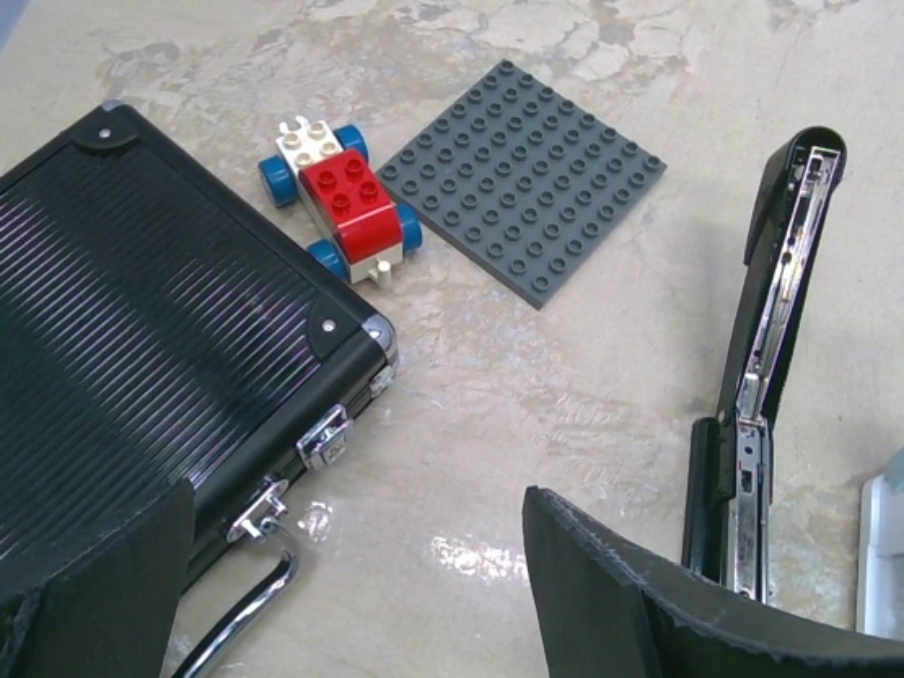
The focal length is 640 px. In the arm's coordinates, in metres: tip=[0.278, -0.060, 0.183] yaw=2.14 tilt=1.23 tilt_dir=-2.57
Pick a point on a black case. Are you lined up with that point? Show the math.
Black case: at (101, 334)
Going straight down, the gripper lands at: (374, 580)
Error right in the picture ≈ -0.120 m
Error up in the picture ≈ 0.097 m
Picture right, in the arm's axes = (cos(yaw), sin(yaw)) = (cos(2.14), sin(2.14)) = (-0.539, 0.842)
Picture up, in the arm's axes = (-sin(yaw), cos(yaw)) = (-0.842, -0.539)
Move = error right × picture right + error up × picture up = -0.120 × (-0.539, 0.842) + 0.097 × (-0.842, -0.539) = (-0.017, -0.153) m
New position = tip + move = (0.278, -0.060) + (-0.017, -0.153) = (0.261, -0.213) m
Distance to move = √((-0.017)² + (-0.153)²) = 0.154 m
Lined up (within 0.02 m)? 0.154 ≥ 0.02, so no
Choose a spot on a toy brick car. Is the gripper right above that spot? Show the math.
Toy brick car: at (320, 167)
Going straight down, the gripper lands at: (374, 580)
Error right in the picture ≈ -0.030 m
Error up in the picture ≈ 0.203 m
Picture right, in the arm's axes = (cos(yaw), sin(yaw)) = (cos(2.14), sin(2.14)) = (-0.539, 0.842)
Picture up, in the arm's axes = (-sin(yaw), cos(yaw)) = (-0.842, -0.539)
Move = error right × picture right + error up × picture up = -0.030 × (-0.539, 0.842) + 0.203 × (-0.842, -0.539) = (-0.155, -0.135) m
New position = tip + move = (0.278, -0.060) + (-0.155, -0.135) = (0.123, -0.195) m
Distance to move = √((-0.155)² + (-0.135)²) = 0.206 m
Lined up (within 0.02 m)? 0.206 ≥ 0.02, so no
